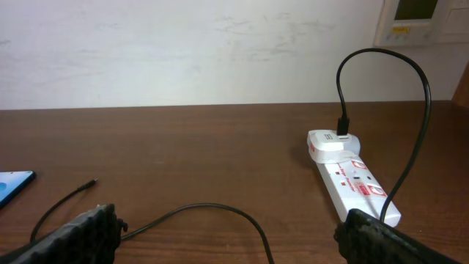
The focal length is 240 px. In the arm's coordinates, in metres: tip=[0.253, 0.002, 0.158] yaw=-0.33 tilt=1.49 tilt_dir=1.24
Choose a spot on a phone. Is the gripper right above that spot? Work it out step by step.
Phone: at (15, 180)
Spot straight below the gripper: below the picture
Gap right in the picture ≈ -0.350 m
Gap up in the picture ≈ 0.219 m
Picture right, in the arm's axes = (cos(yaw), sin(yaw)) = (cos(-0.33), sin(-0.33)) = (0.946, -0.324)
Picture up, in the arm's axes = (-sin(yaw), cos(yaw)) = (0.324, 0.946)
Move = gap right × picture right + gap up × picture up = -0.350 × (0.946, -0.324) + 0.219 × (0.324, 0.946) = (-0.260, 0.321) m
Goal = tip + move = (0.253, 0.002) + (-0.260, 0.321) = (-0.007, 0.323) m
Distance to move = √((-0.260)² + 0.321²) = 0.413 m
Lined up (within 0.02 m)? 0.413 ≥ 0.02, so no
